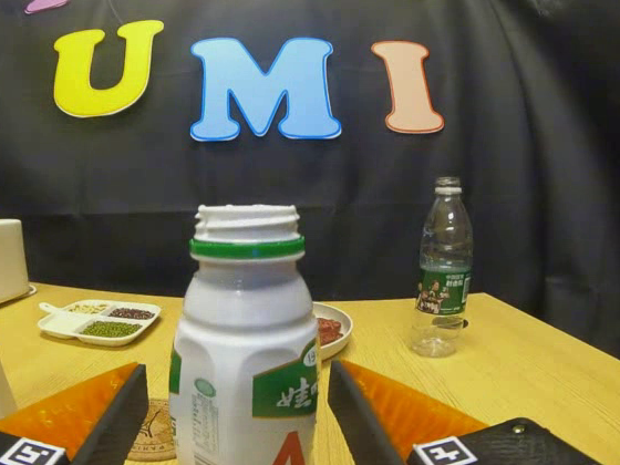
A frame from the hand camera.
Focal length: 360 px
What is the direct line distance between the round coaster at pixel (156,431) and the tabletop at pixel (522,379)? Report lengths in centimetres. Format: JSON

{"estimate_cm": 34.7}

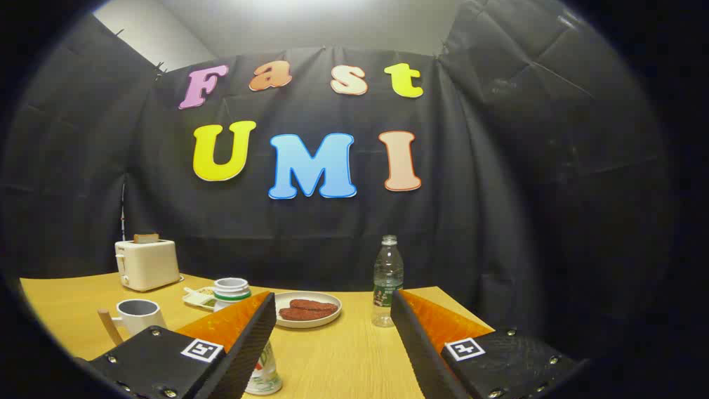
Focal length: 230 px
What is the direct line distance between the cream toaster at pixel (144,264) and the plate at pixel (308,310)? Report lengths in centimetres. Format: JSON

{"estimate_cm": 51.0}

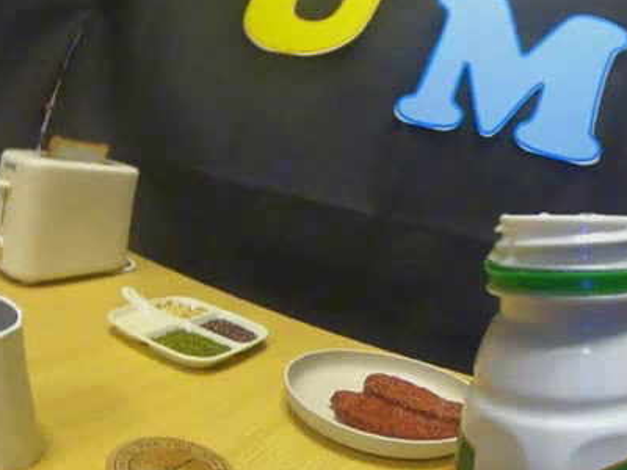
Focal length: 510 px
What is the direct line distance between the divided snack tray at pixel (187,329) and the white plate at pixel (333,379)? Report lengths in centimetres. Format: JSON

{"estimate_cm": 18.4}

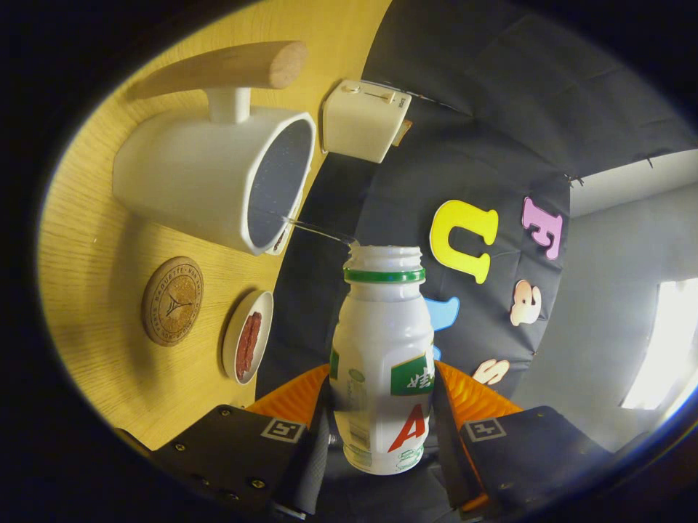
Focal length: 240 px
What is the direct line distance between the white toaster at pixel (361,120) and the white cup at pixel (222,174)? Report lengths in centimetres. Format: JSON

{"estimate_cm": 41.5}

